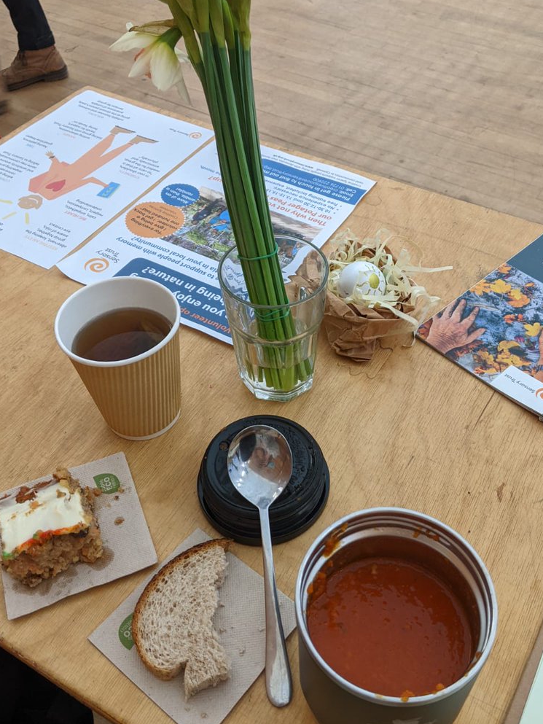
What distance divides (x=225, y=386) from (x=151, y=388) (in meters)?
0.12

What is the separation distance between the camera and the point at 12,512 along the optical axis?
1.97ft

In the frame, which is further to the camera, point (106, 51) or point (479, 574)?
point (106, 51)

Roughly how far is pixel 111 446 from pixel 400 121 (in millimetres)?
1740

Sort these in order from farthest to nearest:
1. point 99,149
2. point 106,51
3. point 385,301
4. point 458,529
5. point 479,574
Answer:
point 106,51 > point 99,149 > point 385,301 > point 458,529 > point 479,574

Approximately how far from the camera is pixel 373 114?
2.11 m

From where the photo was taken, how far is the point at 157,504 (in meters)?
0.62

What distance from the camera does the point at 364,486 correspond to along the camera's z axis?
0.63 meters

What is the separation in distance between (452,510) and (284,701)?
0.22 meters

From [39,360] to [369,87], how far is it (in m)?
1.81

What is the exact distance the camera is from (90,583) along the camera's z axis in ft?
1.86

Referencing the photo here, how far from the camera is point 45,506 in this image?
0.60 metres

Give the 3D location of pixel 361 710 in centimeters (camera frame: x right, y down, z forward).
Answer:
(5, 21, 40)

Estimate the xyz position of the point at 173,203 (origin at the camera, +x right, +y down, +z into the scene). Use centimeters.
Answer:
(-14, -22, 94)

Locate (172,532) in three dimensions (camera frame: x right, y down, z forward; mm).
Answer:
(-89, 153, 602)

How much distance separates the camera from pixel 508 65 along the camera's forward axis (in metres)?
2.24

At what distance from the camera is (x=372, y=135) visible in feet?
6.70

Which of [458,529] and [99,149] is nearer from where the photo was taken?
[458,529]

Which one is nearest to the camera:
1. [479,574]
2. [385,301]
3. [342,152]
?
[479,574]

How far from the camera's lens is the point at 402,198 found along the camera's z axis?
0.92 m

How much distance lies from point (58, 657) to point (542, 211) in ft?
5.50

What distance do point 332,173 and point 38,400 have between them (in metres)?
0.53
